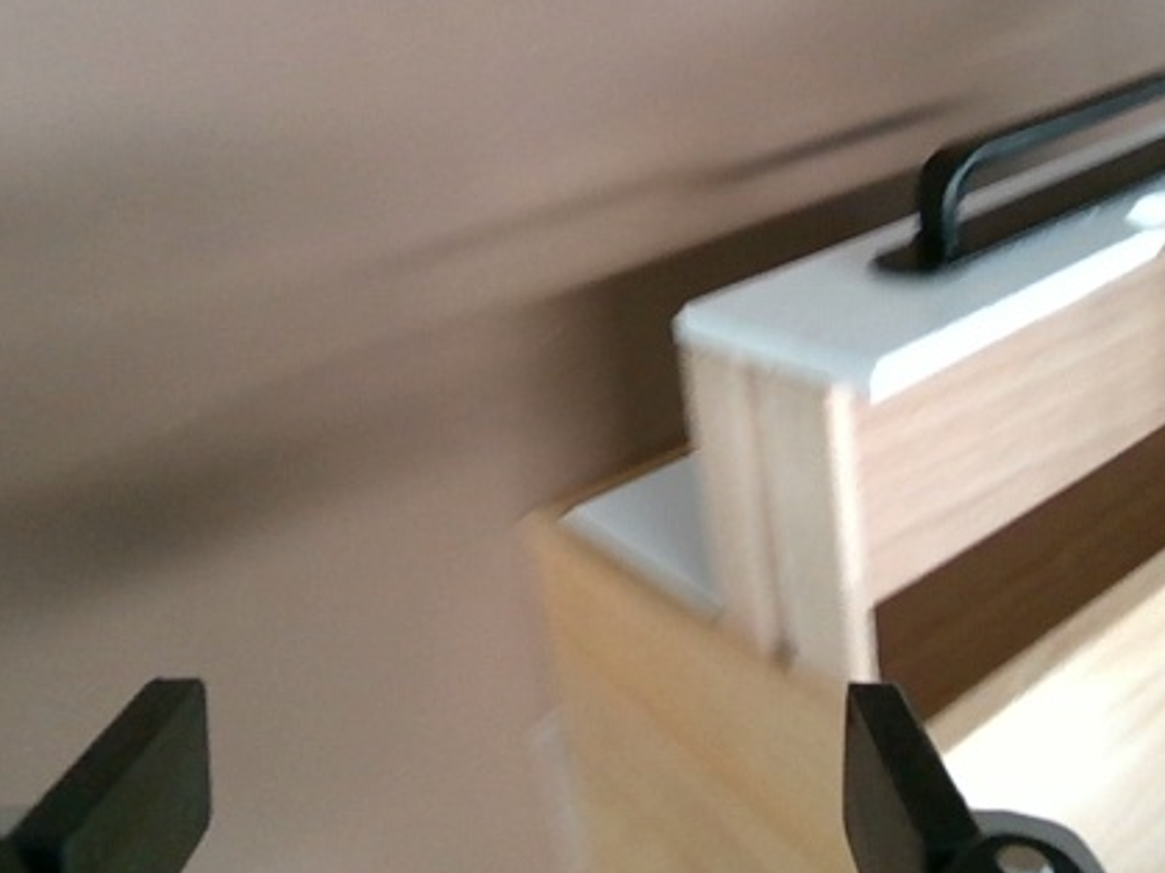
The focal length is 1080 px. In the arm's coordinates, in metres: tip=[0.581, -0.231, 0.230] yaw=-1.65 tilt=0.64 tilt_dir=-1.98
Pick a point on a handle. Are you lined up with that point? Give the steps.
Handle: at (943, 179)
Going straight down, the gripper lands at: (146, 329)
Offset right in the picture ≈ 0.218 m
Offset up in the picture ≈ 0.042 m
Picture right, in the arm's axes = (cos(yaw), sin(yaw)) = (cos(-1.65), sin(-1.65)) = (-0.079, -0.997)
Picture up, in the arm's axes = (-sin(yaw), cos(yaw)) = (0.997, -0.079)
Move = offset right * picture right + offset up * picture up = 0.218 * (-0.079, -0.997) + 0.042 * (0.997, -0.079) = (0.025, -0.221) m
New position = tip + move = (0.581, -0.231) + (0.025, -0.221) = (0.606, -0.452) m
Distance to move = sqrt(0.025^2 + (-0.221)^2) = 0.222 m
Lined up (within 0.02 m)? 0.222 >= 0.02, so no
